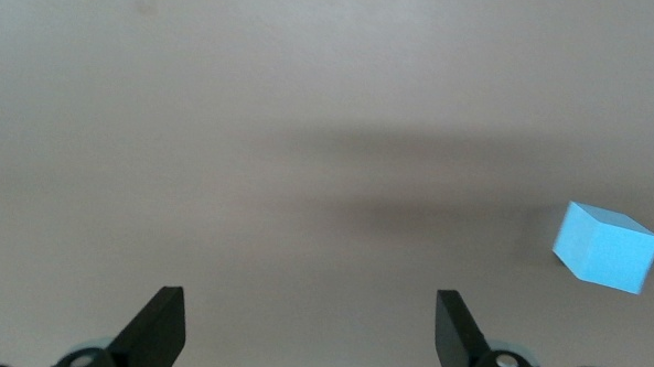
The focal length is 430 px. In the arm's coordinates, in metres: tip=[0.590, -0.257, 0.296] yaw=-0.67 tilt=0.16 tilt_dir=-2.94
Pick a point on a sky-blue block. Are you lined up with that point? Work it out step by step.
Sky-blue block: at (603, 246)
Where the gripper would land: (357, 136)
Offset right in the picture ≈ 0.232 m
Offset up in the picture ≈ -0.093 m
Picture right, in the arm's axes = (cos(yaw), sin(yaw)) = (cos(-0.67), sin(-0.67)) = (0.784, -0.621)
Picture up, in the arm's axes = (-sin(yaw), cos(yaw)) = (0.621, 0.784)
Move = offset right × picture right + offset up × picture up = 0.232 × (0.784, -0.621) + (-0.093) × (0.621, 0.784) = (0.124, -0.217) m
Goal = tip + move = (0.590, -0.257) + (0.124, -0.217) = (0.714, -0.474) m
Distance to move = √(0.124² + (-0.217)²) = 0.250 m
Lined up (within 0.02 m)? 0.250 ≥ 0.02, so no
